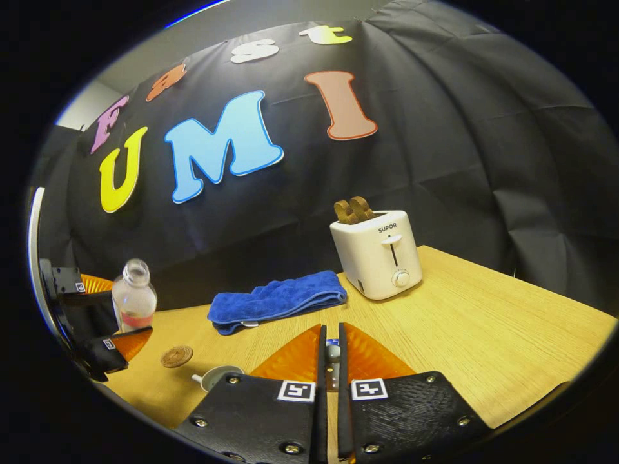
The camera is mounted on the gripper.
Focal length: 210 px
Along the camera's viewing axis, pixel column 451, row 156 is 51.6 cm out.
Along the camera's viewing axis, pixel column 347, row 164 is 56.9 cm out.
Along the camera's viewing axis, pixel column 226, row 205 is 55.5 cm out.
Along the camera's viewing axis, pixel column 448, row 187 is 53.9 cm out.
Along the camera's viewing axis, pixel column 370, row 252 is 33.0 cm out.
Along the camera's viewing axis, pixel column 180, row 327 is 45.2 cm out.
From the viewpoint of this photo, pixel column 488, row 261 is 52.5 cm away.
